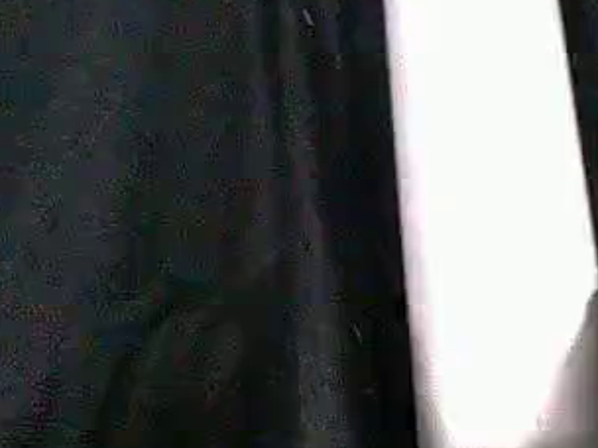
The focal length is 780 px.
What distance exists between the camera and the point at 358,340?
133 millimetres

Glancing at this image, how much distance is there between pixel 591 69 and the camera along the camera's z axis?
157 mm

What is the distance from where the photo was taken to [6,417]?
13.0 cm

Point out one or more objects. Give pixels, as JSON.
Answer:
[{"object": "loose leg", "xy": [492, 223]}]

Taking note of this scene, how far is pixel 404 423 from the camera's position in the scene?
0.120 metres

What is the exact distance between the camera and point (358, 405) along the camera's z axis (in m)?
0.123

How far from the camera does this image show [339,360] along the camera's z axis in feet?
0.426

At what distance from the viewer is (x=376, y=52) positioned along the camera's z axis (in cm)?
16.2
